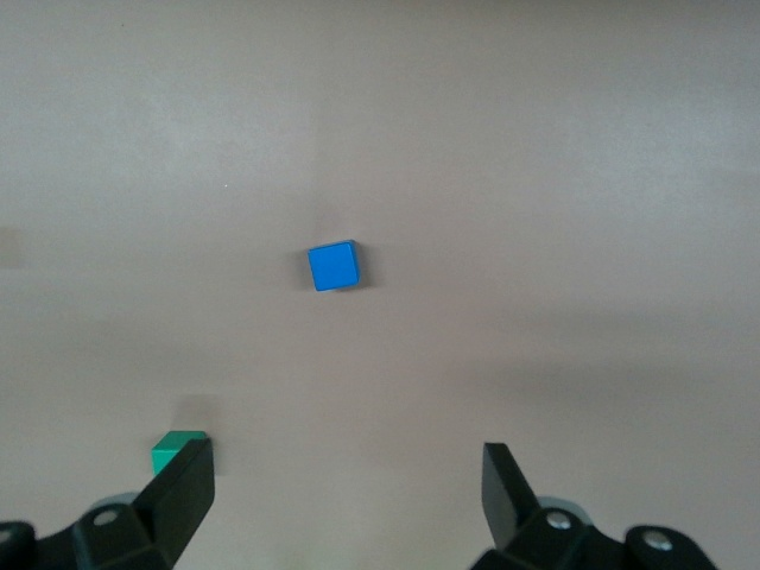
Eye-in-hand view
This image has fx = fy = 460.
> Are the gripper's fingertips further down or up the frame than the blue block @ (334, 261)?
down
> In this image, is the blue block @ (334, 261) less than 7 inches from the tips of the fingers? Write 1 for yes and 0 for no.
0
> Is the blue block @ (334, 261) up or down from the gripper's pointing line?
up
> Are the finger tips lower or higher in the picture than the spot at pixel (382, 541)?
higher
